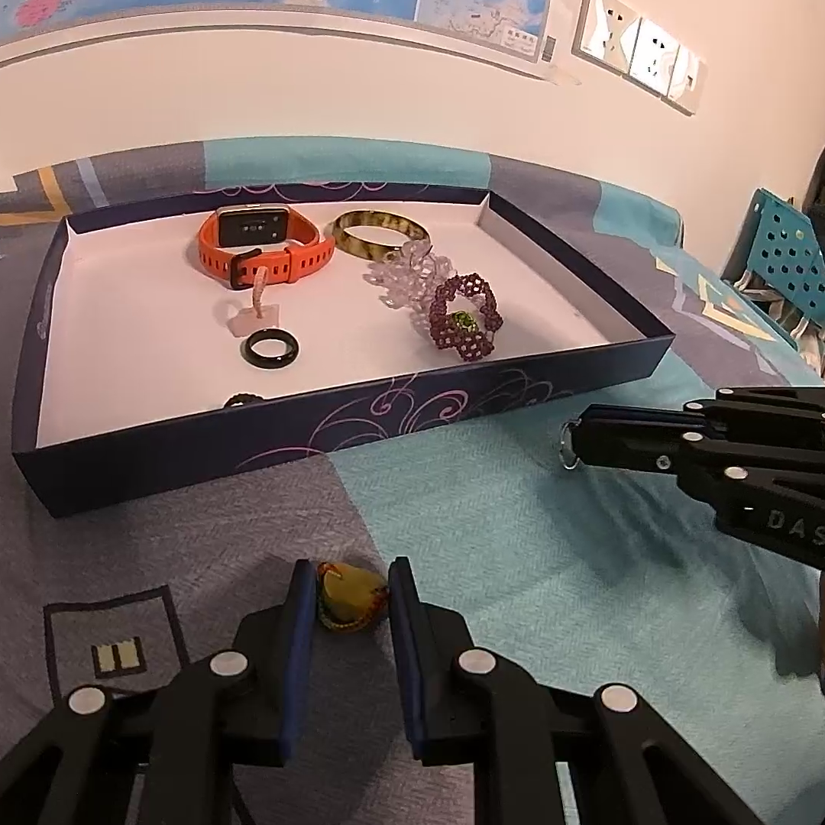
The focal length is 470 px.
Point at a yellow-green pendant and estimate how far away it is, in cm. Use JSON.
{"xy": [351, 598], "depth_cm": 11.7}
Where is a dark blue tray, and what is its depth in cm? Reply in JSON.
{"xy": [345, 436], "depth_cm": 15.6}
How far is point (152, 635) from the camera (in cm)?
11.2
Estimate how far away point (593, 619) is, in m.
0.131
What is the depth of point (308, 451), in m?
0.155
